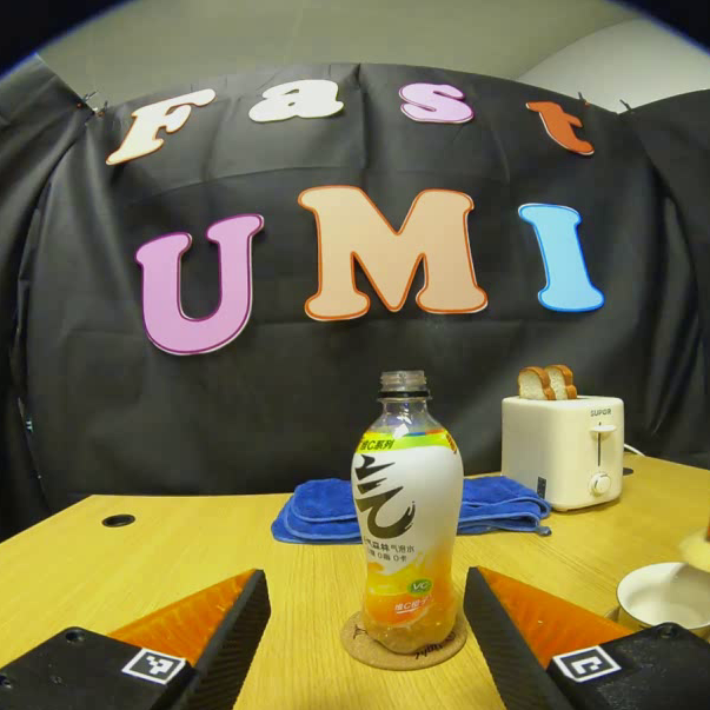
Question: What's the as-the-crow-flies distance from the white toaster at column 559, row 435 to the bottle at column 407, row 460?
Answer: Just about 322 millimetres.

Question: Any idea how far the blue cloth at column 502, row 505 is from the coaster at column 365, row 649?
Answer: Around 271 millimetres, point to point.

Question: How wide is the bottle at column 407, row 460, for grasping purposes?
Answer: Looks like 52 millimetres.

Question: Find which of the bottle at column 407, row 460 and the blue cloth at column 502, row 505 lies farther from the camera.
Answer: It would be the blue cloth.

